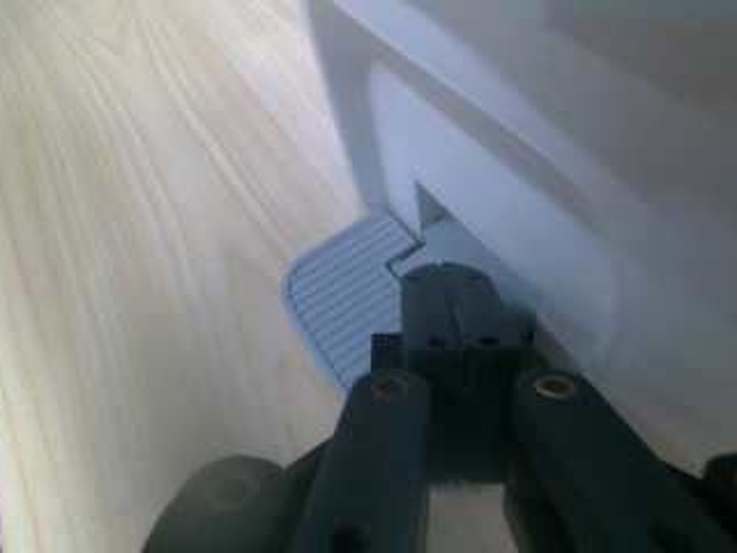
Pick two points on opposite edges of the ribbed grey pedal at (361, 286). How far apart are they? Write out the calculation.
Physical size: about 3.9 cm
Endpoints: (307, 341), (411, 236)
Apparent size = sqrt((411 - 307)^2 + (341 - 236)^2) = 148 px
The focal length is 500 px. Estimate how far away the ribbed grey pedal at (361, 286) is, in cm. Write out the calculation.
Distance = focal length * physical size / apparent size = 500 * 3.9 / 148 = 13.2 cm
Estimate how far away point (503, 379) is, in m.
0.079
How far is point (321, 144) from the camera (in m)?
0.176
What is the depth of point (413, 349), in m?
0.080
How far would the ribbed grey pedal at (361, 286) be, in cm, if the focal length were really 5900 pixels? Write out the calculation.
Distance = focal length * physical size / apparent size = 5900 * 3.9 / 148 = 155.5 cm
